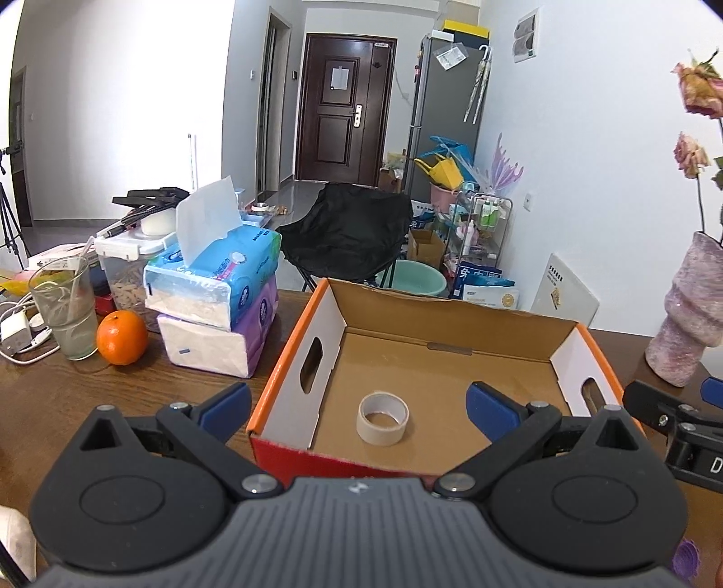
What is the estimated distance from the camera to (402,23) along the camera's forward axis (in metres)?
3.18

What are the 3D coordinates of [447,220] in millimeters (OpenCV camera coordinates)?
(599, -555, 2224)

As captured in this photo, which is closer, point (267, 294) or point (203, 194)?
point (203, 194)

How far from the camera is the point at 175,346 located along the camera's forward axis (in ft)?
1.02

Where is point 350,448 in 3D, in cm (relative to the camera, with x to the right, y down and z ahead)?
(-0.8, 12.6, 27.4)

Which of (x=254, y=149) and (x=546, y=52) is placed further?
(x=254, y=149)

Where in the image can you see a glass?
[66, 308]

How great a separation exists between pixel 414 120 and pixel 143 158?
7.476 feet

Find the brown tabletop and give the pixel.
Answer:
[45, 398]

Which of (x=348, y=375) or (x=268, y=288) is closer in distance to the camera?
(x=348, y=375)

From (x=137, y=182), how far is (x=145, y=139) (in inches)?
15.44

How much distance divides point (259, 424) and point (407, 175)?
2.87m

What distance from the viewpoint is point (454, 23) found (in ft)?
6.81

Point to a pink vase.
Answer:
(689, 317)

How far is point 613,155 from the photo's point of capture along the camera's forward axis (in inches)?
33.74

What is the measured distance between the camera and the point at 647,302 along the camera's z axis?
27.84 inches

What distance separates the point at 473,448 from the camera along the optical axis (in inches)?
11.23

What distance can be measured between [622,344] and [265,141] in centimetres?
363.0

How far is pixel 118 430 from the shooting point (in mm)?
68

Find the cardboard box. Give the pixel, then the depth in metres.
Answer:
[457, 312], 0.383 metres

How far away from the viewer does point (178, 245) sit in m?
0.30
